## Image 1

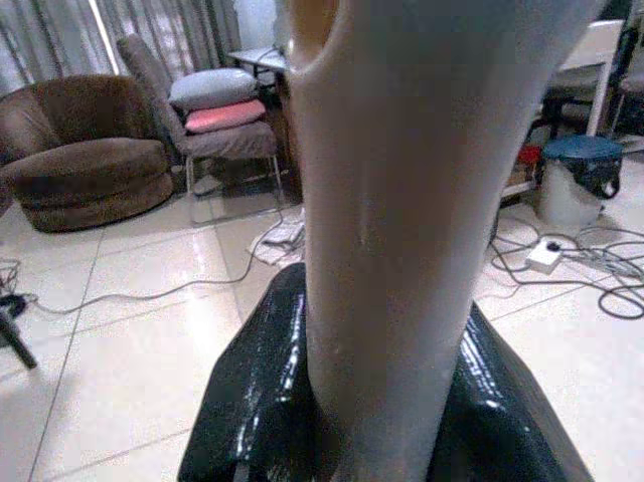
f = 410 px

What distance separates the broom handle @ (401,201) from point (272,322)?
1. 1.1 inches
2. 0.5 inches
1. 1.1 inches
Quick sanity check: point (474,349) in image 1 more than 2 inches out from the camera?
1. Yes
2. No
1. Yes
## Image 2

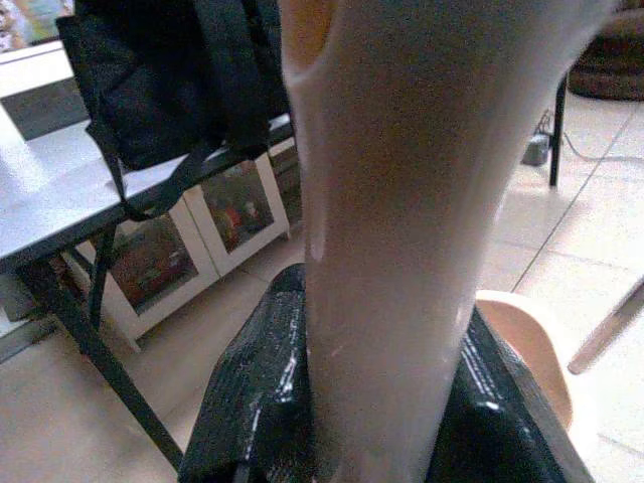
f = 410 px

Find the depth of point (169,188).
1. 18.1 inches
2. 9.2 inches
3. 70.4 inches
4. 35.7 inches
1. 18.1 inches
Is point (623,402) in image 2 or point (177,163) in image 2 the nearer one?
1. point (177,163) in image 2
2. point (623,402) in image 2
1. point (177,163) in image 2
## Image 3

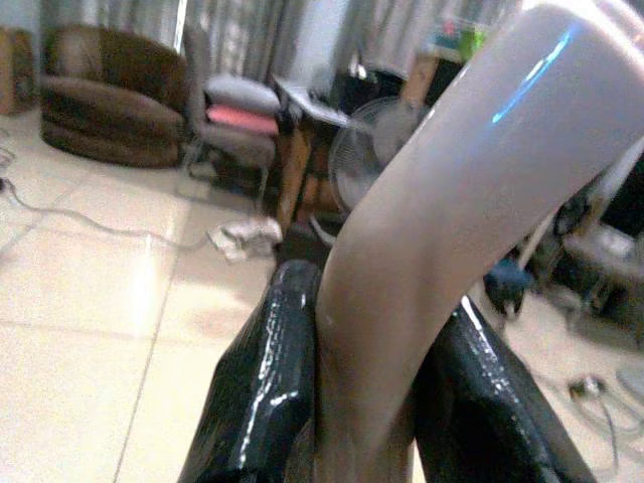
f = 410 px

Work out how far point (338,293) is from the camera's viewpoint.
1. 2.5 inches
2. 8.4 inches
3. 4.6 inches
1. 2.5 inches
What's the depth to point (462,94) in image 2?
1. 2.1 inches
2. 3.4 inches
1. 2.1 inches
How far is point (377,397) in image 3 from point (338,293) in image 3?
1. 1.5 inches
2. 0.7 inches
2. 0.7 inches
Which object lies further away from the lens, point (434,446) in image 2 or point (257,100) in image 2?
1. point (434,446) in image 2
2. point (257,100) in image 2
2. point (257,100) in image 2
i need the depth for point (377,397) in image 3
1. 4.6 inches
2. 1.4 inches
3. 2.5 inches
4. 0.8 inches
3. 2.5 inches
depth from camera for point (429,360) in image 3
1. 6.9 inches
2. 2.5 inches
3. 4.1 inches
2. 2.5 inches
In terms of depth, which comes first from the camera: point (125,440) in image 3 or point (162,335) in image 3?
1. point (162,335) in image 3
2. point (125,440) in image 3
2. point (125,440) in image 3
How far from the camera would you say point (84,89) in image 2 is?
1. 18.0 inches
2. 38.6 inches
1. 18.0 inches
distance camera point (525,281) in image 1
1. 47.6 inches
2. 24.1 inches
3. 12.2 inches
1. 47.6 inches
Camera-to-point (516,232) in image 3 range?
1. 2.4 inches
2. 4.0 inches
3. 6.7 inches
1. 2.4 inches
